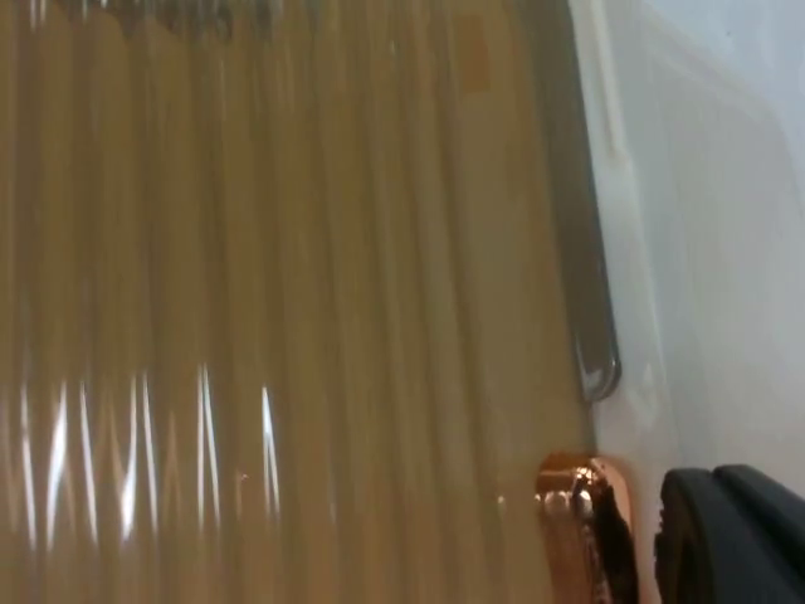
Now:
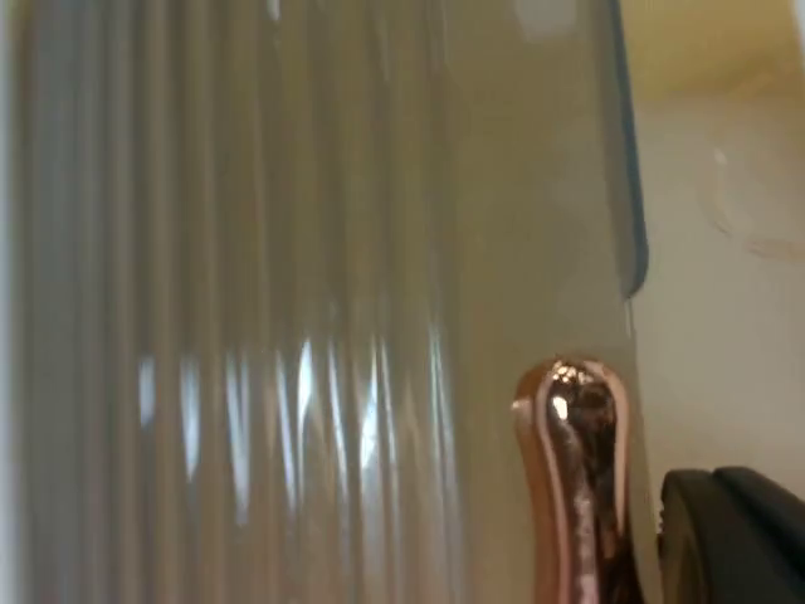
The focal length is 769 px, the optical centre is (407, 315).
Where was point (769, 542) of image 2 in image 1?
on the gripper
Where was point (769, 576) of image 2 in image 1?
on the gripper
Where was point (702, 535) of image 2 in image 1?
on the gripper
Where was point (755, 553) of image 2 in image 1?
on the gripper
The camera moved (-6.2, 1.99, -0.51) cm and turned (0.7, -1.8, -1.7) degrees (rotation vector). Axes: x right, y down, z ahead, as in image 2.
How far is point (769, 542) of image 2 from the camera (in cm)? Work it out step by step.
Same point in image 1: it moves with the camera, so can't triangulate
Estimated depth ≈ 9.4 cm
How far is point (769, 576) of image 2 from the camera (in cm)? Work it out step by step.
Same point in image 1: it moves with the camera, so can't triangulate
Estimated depth ≈ 8.6 cm
